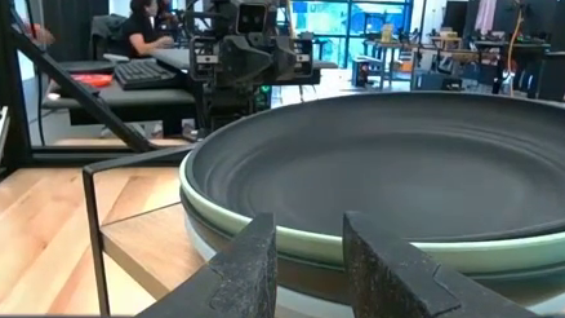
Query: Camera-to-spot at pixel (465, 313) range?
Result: The estimated depth of the spot at pixel (465, 313) from the camera is 5.9 centimetres.
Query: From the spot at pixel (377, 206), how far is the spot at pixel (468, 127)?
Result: The segment joining the spot at pixel (377, 206) and the spot at pixel (468, 127) has a length of 8.6 centimetres.
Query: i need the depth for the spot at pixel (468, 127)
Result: In this image, the depth of the spot at pixel (468, 127) is roughly 24.5 centimetres.
